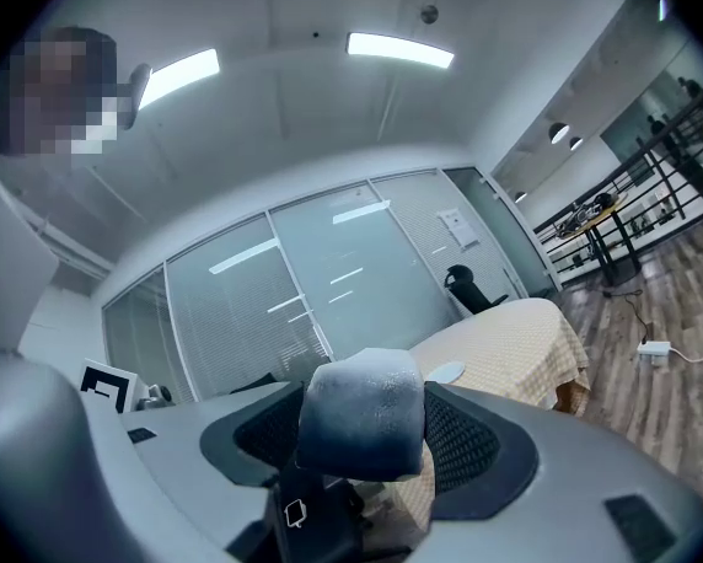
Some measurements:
<question>How far back from the lens is the point at (427, 210)?</question>
<answer>Approximately 1.83 m.</answer>
<question>which one is more distant the point at (262, 220) or the point at (325, 333)</question>
<answer>The point at (262, 220).</answer>
<question>Which of the two, the point at (229, 176) or the point at (246, 316), is further from the camera?</question>
<answer>The point at (229, 176).</answer>
<question>What's the z-distance of the point at (239, 134) from the camera?</question>
<answer>Approximately 1.75 m.</answer>
<question>Is the point at (488, 205) out past 4.5 m from the camera? Reply YES or NO.</question>
<answer>NO.</answer>
